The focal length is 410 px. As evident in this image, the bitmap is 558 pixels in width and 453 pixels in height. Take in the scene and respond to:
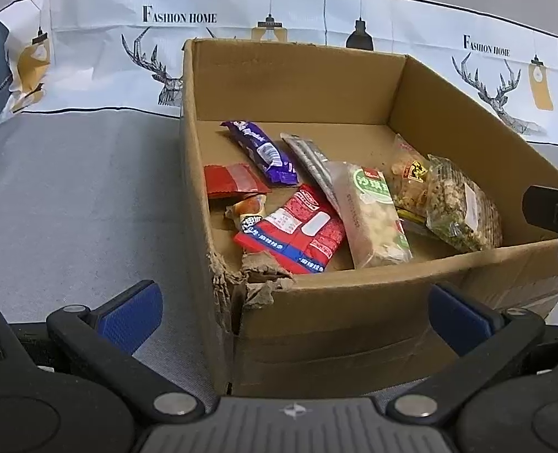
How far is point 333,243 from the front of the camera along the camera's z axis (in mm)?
315

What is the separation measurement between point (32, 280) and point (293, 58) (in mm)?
356

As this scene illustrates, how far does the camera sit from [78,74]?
1.877 ft

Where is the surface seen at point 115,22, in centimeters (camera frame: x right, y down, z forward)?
(-26.6, -31.8, 56.1)

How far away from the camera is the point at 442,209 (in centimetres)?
31.3

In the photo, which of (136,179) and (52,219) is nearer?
(52,219)

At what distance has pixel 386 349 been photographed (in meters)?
0.211

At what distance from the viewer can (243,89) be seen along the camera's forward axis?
1.494 feet

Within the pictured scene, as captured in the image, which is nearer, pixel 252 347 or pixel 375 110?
pixel 252 347

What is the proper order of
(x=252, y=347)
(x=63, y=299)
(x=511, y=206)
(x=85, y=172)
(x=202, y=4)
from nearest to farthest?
(x=252, y=347)
(x=63, y=299)
(x=511, y=206)
(x=85, y=172)
(x=202, y=4)

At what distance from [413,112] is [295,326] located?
14.97 inches

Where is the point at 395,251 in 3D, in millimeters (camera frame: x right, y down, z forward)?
(85, 19, 295)

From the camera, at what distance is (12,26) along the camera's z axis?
0.434 meters

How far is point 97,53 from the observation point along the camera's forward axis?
1.888ft

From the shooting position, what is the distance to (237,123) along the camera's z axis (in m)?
0.424

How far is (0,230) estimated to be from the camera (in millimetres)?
322

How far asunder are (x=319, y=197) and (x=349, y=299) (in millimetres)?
217

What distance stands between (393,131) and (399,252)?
26.9 cm

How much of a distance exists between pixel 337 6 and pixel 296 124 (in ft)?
0.993

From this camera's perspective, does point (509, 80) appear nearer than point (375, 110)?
No

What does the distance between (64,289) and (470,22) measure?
0.826 m

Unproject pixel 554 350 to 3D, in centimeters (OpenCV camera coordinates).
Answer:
(6.4, 3.1, 7.7)

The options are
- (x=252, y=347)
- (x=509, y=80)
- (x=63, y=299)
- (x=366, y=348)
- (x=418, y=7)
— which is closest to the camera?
(x=252, y=347)
